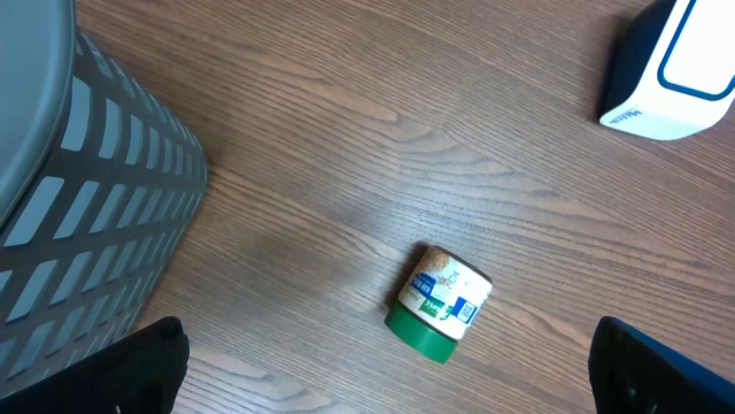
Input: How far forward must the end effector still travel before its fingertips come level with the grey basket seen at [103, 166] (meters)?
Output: Around 0.073 m
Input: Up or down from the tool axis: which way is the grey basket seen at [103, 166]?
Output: Up
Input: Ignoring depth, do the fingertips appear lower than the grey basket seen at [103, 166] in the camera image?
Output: Yes
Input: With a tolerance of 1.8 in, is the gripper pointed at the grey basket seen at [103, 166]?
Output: No
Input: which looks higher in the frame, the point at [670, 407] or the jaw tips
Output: The jaw tips
